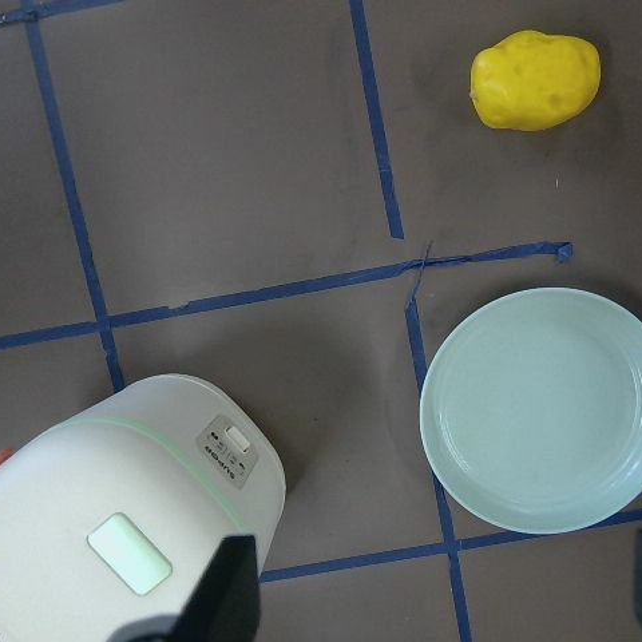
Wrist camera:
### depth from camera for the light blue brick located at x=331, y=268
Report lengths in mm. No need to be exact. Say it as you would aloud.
Light blue brick not found

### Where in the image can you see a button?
x=130, y=551

